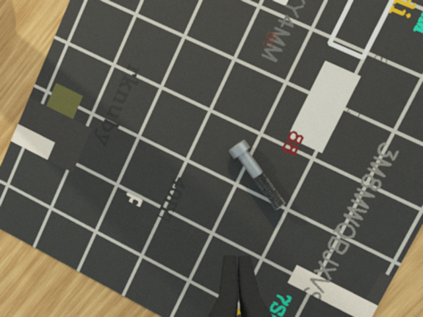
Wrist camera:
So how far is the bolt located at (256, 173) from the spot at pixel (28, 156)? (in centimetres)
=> Approximately 15.9 cm.
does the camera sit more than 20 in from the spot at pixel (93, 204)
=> Nope.
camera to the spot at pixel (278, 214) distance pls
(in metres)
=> Its depth is about 0.208 m.
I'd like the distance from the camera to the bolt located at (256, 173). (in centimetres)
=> Roughly 19.8 cm from the viewpoint.
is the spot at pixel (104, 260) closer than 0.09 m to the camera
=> Nope.
